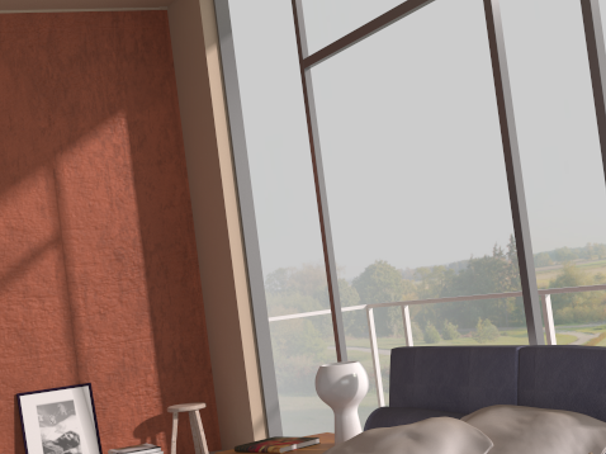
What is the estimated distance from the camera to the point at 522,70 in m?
23.0

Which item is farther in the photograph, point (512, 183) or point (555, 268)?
point (555, 268)

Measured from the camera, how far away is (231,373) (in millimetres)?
6892

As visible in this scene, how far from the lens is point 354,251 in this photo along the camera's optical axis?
23.8 metres

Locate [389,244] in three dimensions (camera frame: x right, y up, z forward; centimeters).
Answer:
(180, -36, 2362)

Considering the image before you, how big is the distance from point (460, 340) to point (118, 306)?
55.5 ft

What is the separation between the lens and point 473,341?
23.2 metres

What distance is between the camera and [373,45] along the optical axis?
23.8m

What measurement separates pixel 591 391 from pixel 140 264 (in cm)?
417

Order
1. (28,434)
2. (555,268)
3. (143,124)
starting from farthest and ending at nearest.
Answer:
1. (555,268)
2. (143,124)
3. (28,434)

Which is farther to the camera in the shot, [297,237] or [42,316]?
[297,237]

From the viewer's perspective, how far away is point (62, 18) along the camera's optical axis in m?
7.02

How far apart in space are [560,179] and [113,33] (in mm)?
16891

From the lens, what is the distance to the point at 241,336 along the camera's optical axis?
6.68 meters

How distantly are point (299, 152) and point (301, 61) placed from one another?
59.7ft

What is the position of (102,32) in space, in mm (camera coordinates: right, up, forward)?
(-1278, 1236, 7117)

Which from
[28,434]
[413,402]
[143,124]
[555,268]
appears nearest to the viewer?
[413,402]

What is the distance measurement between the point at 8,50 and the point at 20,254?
1.26 m

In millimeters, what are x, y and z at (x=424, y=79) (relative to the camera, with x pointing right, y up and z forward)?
(2490, 3048, 23517)

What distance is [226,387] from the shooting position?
22.9 ft

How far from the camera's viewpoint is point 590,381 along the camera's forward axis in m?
3.36

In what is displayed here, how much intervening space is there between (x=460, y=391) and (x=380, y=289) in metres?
19.7

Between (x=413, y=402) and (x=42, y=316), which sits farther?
(x=42, y=316)
